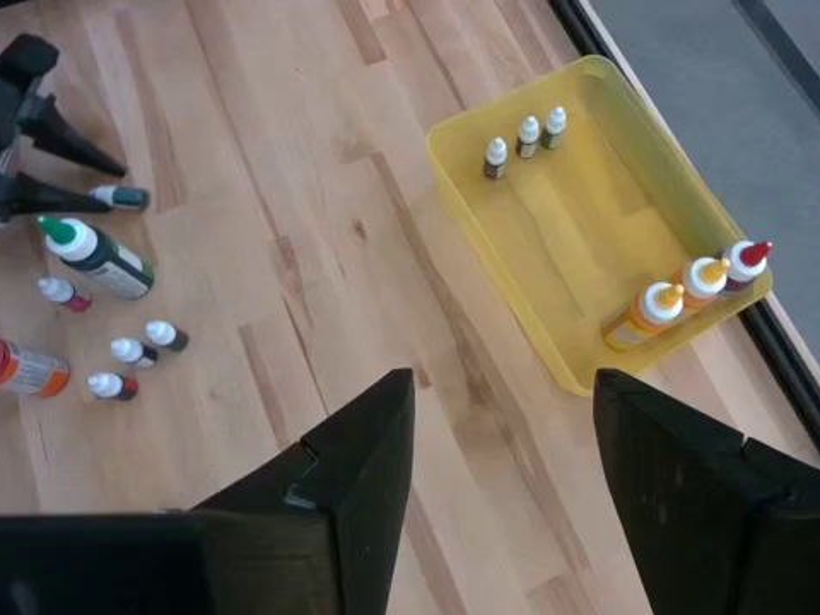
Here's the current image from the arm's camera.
In the camera image, is it false that the white cap at pixel column 497, row 147 isn't on the green-labelled bottle at pixel column 87, row 250's left? -> no
In image pixel coordinates, with x growing rightward, does the green-labelled bottle at pixel column 87, row 250 have a larger x value than the white cap at pixel column 497, row 147? -> no
If a crop mistakenly cut the translucent yellow tray at pixel column 600, row 212 out of the photo, which half was removed, right or left? -> right
Sorting the green-labelled bottle at pixel column 87, row 250 and the white cap at pixel column 497, row 147 by pixel row counted from the top, largest first, which ends up first in the list: the white cap at pixel column 497, row 147 or the green-labelled bottle at pixel column 87, row 250? -> the green-labelled bottle
